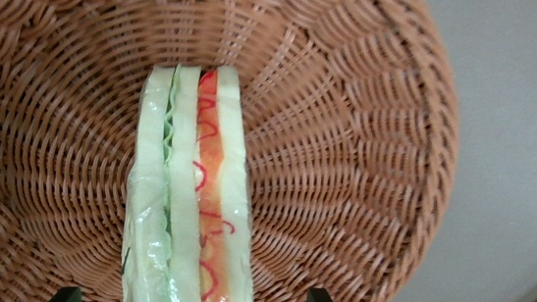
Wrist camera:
1. I want to touch the sandwich at (x=191, y=255). How should I move, in my own frame? (in millimeters)
left by 2 mm, up by 19 mm and back by 5 mm
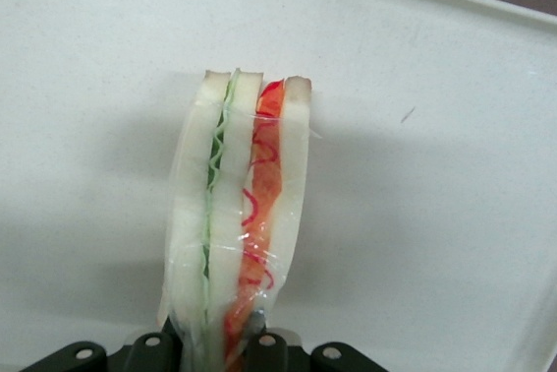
2. I want to touch the sandwich at (x=238, y=232). How should I move, in my own frame? (in millimeters)
right by 8 mm, up by 44 mm and back by 32 mm
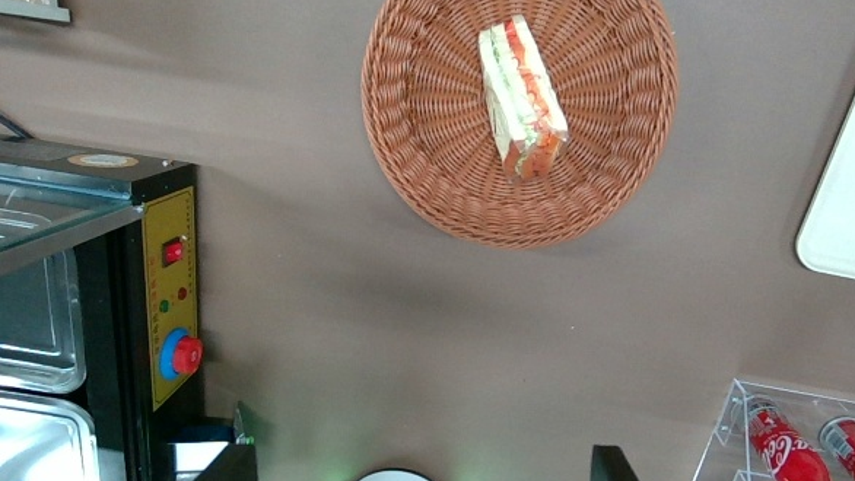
3. I want to touch the sandwich. How should I move, in my own frame? (in millimeters)
right by 57 mm, up by 146 mm and forward by 345 mm
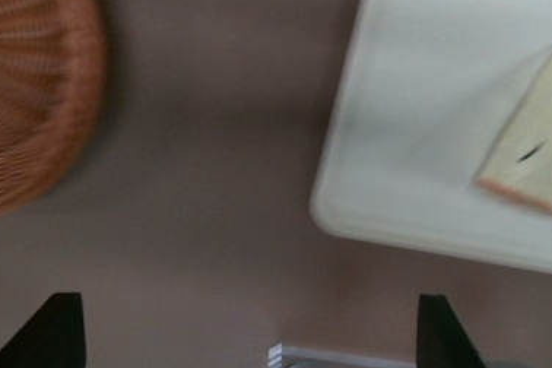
4. I want to touch the tray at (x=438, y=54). How should I move, in my own frame? (in millimeters)
right by 126 mm, up by 56 mm and forward by 298 mm
